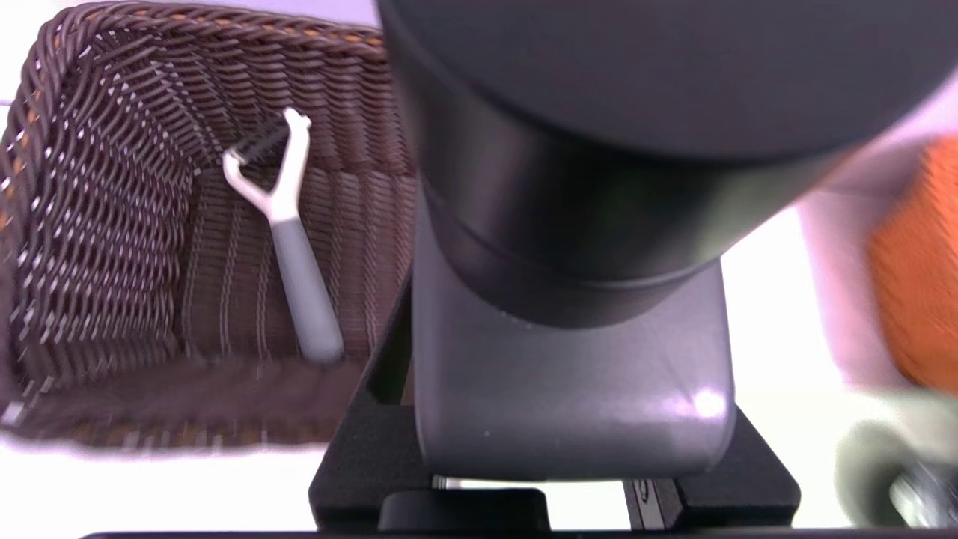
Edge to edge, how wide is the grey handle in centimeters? 2.2 cm
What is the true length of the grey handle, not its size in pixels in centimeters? 8.5 cm
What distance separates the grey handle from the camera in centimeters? 27.1 cm
